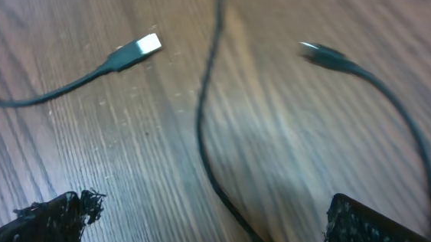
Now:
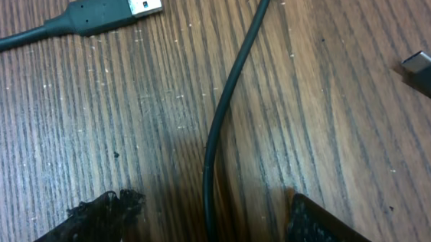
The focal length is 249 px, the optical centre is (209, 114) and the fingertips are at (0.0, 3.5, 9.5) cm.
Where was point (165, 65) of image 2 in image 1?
[166, 78]
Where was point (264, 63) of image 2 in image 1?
[222, 67]
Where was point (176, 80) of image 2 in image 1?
[174, 86]
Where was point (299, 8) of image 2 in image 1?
[238, 31]
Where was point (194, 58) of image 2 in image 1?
[182, 72]
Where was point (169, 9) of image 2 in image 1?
[165, 47]
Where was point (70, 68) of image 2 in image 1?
[113, 90]
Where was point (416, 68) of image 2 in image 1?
[309, 52]
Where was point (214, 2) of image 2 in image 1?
[189, 38]
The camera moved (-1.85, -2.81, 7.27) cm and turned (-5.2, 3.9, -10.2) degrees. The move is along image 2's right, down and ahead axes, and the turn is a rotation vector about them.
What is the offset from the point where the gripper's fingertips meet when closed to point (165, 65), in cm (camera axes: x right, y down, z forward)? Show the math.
Match in image 1: (166, 78)
Lens distortion: small, but the point shifts too little to triangulate reliably
Depth ≈ 10.8 cm
Right of the camera = (x - centre x) * depth / focal length = (165 - 209) * 10.8 / 249 = -1.9 cm
Down from the camera = (y - centre y) * depth / focal length = (65 - 114) * 10.8 / 249 = -2.1 cm
From the fingertips = (right, down, depth) - fingertips = (-1.9, -2.1, 10.8) - (0.0, 3.5, 9.5) = (-1.9, -5.6, 1.3) cm
Between the fingers? no
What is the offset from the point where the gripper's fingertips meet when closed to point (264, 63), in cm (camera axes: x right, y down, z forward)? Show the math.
Match in image 1: (222, 67)
Lens distortion: small
Without the rotation = (222, 67) rotated by (5.2, -3.9, 10.2) degrees = (216, 45)
Disparity in x = 216 - 264 = -48 px
Pixels from centre = 216 - 209 = 7 px
Depth = (focal length * move right - pixels from centre * move ahead) / disparity = (249 * (-1.85) - 7 * 7.27) / (-48) = (-460.65 - 50.89) / (-48) = -511.54 / (-48) = 10.7 cm
Right of the camera = (x - centre x) * depth / focal length = (264 - 209) * 10.7 / 249 = 2.4 cm
Down from the camera = (y - centre y) * depth / focal length = (63 - 114) * 10.7 / 249 = -2.2 cm
From the fingertips = (right, down, depth) - fingertips = (2.4, -2.2, 10.7) - (0.0, 3.5, 9.5) = (2.4, -5.7, 1.2) cm
Between the fingers? no
